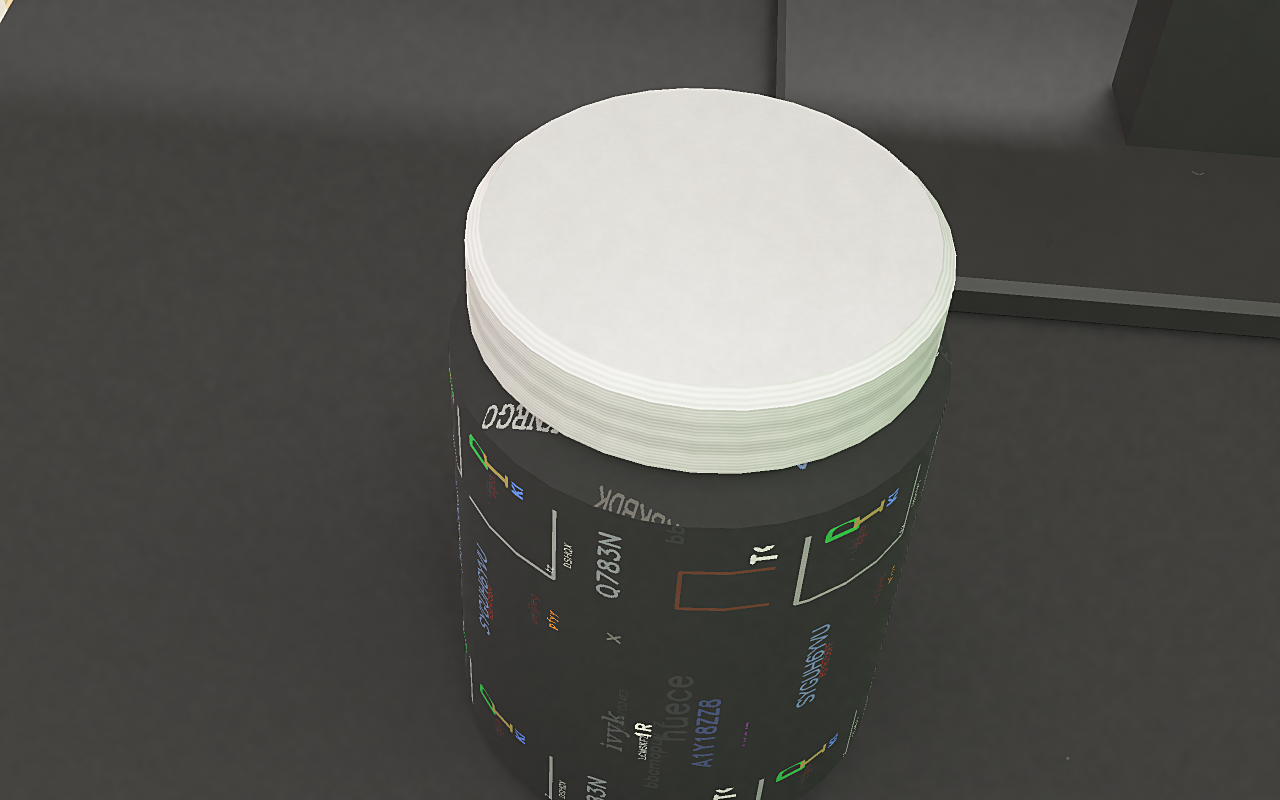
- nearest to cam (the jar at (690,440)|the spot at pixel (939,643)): the jar at (690,440)
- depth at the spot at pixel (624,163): 21.3 cm
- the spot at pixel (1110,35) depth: 40.8 cm
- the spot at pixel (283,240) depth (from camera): 35.2 cm
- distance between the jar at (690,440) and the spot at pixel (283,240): 18.9 cm
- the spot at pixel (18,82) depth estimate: 38.9 cm
